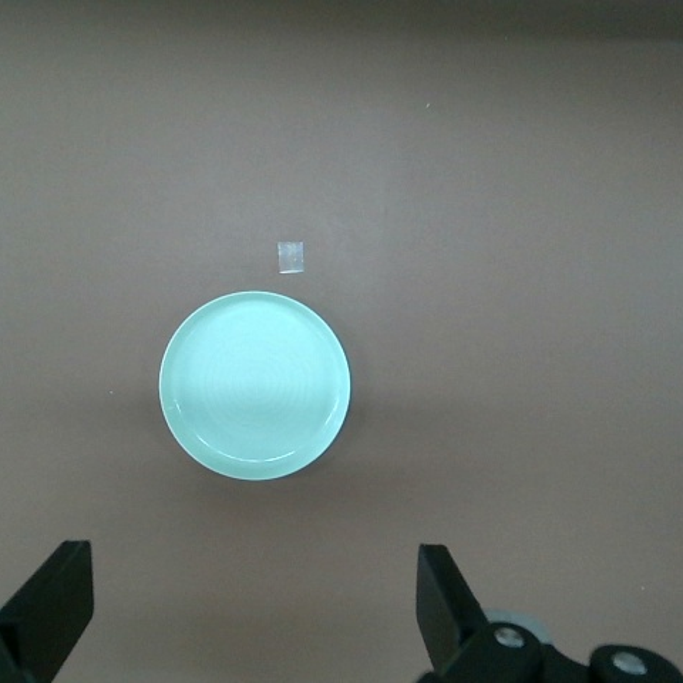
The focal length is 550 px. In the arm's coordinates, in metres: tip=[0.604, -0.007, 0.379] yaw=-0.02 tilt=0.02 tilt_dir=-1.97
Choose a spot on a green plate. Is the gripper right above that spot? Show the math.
Green plate: at (253, 390)
Where the gripper would land: (285, 368)
Gap right in the image ≈ -0.032 m
Gap up in the image ≈ -0.022 m
Image right, in the arm's axes = (cos(yaw), sin(yaw)) = (cos(-0.02), sin(-0.02)) = (1.000, -0.020)
Image up, in the arm's axes = (-sin(yaw), cos(yaw)) = (0.020, 1.000)
Move = gap right * image right + gap up * image up = -0.032 * (1.000, -0.020) + (-0.022) * (0.020, 1.000) = (-0.032, -0.021) m
Goal = tip + move = (0.604, -0.007) + (-0.032, -0.021) = (0.572, -0.028) m
Length of the move = sqrt((-0.032)^2 + (-0.021)^2) = 0.038 m
Lined up (within 0.02 m)? 0.038 >= 0.02, so no
